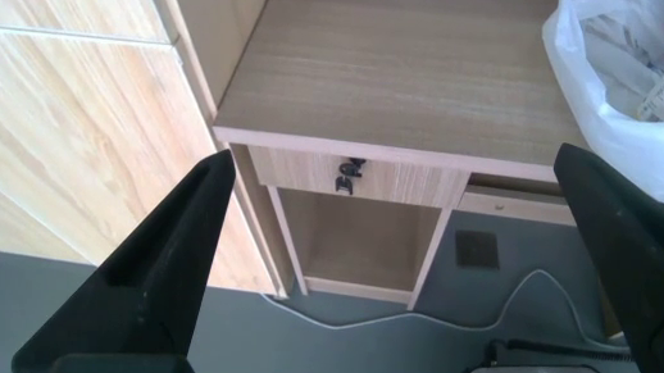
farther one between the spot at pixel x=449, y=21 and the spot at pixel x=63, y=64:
The spot at pixel x=449, y=21
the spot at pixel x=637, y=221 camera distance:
9.3 centimeters
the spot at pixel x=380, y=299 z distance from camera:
106.4 centimeters
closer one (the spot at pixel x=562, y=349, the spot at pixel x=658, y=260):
The spot at pixel x=658, y=260
